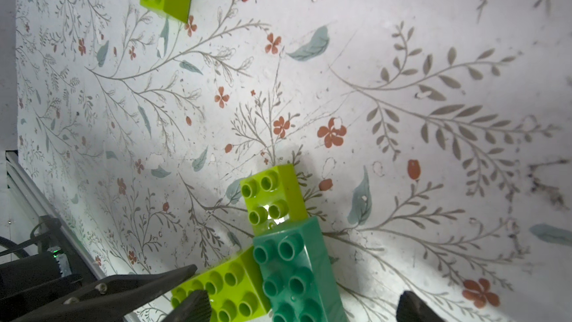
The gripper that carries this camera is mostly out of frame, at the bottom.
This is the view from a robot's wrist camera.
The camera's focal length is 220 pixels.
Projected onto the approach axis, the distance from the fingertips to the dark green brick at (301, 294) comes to 0.010m.
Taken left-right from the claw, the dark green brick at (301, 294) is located 0.002m to the left.
